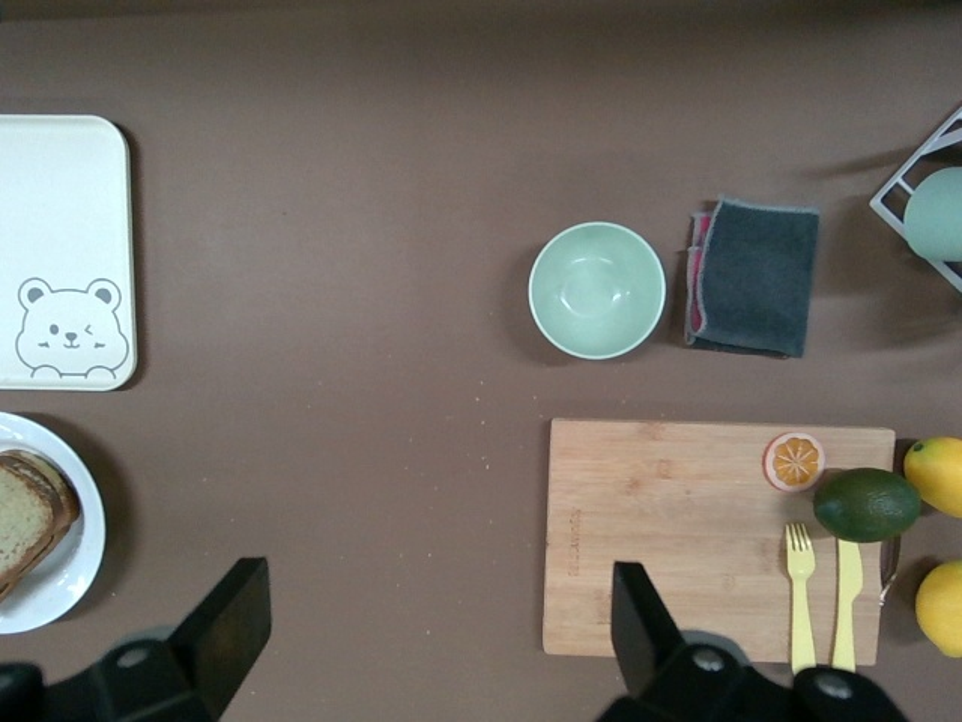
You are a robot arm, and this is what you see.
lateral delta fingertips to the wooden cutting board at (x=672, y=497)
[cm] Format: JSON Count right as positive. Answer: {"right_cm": 19.6}
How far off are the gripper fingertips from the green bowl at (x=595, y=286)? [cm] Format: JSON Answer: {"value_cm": 42.3}
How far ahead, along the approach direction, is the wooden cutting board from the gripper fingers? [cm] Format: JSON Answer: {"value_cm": 38.6}
